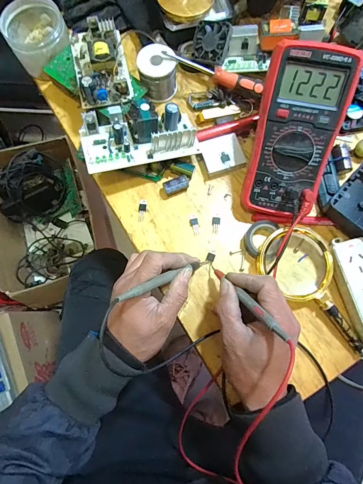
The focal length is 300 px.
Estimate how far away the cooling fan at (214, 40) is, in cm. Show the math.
Opposite edges: (212, 22), (212, 66)
True size across the line of sight ~ 6.2 cm
Size in pixels = 66 - 22 = 44 px
Distance from the camera = focal length * true size / size in pixels = 300 * 6.2 / 44 = 42.3 cm
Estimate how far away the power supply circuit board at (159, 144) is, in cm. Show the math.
Opposite edges: (82, 151), (195, 129)
True size across the line of sight ~ 14.6 cm
Size in pixels = sqrt((195 - 82)**2 + (151 - 129)**2) = 115 px
Distance from the camera = focal length * true size / size in pixels = 300 * 14.6 / 115 = 38.1 cm
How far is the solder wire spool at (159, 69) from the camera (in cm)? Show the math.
Opposite edges: (156, 43), (156, 102)
True size across the line of sight ~ 8.4 cm
Size in pixels = 102 - 43 = 59 px
Distance from the camera = focal length * true size / size in pixels = 300 * 8.4 / 59 = 42.7 cm
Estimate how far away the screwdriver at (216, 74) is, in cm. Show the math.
Opposite edges: (162, 54), (263, 90)
True size across the line of sight ~ 14.5 cm
Size in pixels = sqrt((263 - 162)**2 + (90 - 54)**2) = 107 px
Distance from the camera = focal length * true size / size in pixels = 300 * 14.5 / 107 = 40.7 cm
